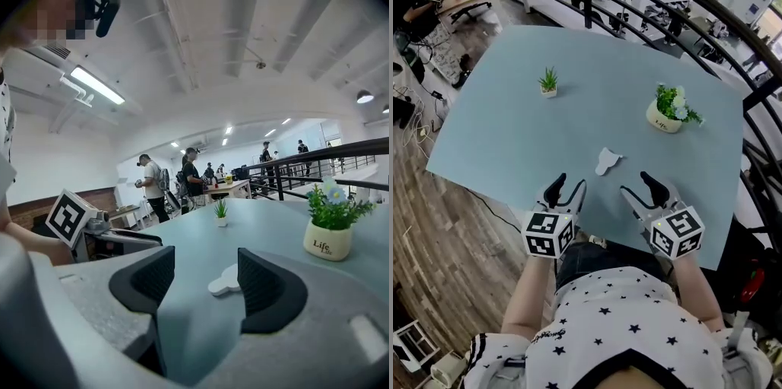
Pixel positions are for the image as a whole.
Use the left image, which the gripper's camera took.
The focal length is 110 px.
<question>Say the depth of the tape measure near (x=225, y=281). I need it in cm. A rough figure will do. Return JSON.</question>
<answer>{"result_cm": 20}</answer>
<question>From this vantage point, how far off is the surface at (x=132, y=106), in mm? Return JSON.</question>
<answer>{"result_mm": 2334}</answer>
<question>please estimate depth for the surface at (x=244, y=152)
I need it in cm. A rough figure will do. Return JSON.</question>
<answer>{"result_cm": 490}</answer>
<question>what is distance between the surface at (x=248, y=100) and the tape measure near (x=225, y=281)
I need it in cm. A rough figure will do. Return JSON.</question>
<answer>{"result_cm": 356}</answer>
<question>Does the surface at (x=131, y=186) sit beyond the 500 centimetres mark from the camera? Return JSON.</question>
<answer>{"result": false}</answer>
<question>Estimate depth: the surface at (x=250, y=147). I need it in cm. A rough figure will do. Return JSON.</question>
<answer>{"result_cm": 479}</answer>
